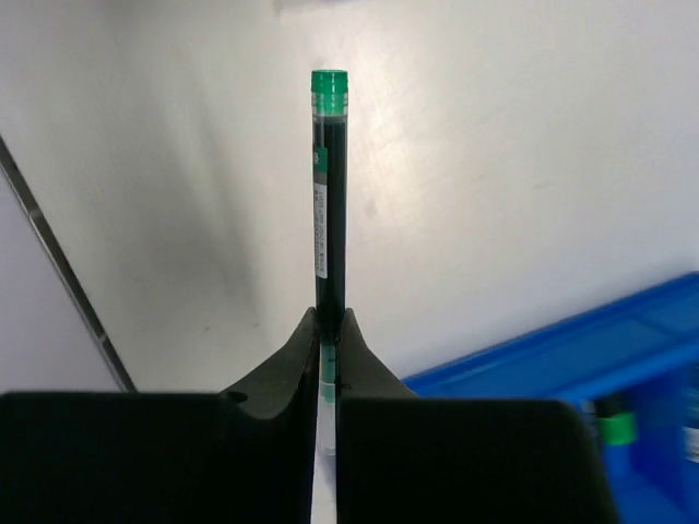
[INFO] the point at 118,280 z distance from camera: 29 centimeters
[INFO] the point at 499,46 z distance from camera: 29 centimeters
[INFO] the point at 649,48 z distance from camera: 30 centimeters
